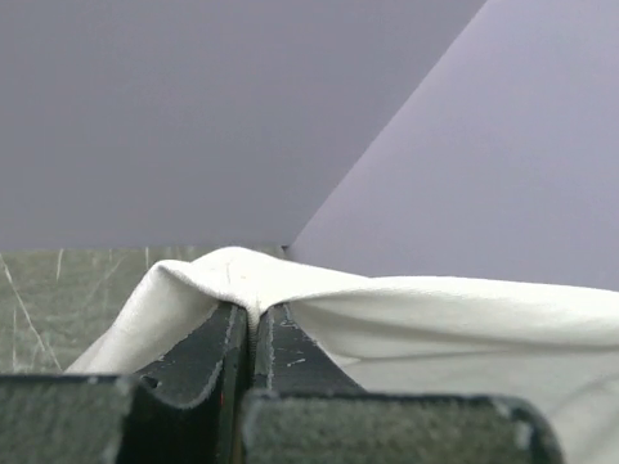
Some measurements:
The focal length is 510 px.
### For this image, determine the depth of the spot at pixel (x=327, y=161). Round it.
~96 centimeters

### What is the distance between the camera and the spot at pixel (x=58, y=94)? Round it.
~58 centimeters

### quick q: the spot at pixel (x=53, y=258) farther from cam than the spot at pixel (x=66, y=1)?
Yes

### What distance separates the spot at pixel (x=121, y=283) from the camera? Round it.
~80 centimeters

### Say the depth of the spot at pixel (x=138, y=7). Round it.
~55 centimeters

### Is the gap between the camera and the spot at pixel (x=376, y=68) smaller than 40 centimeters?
No

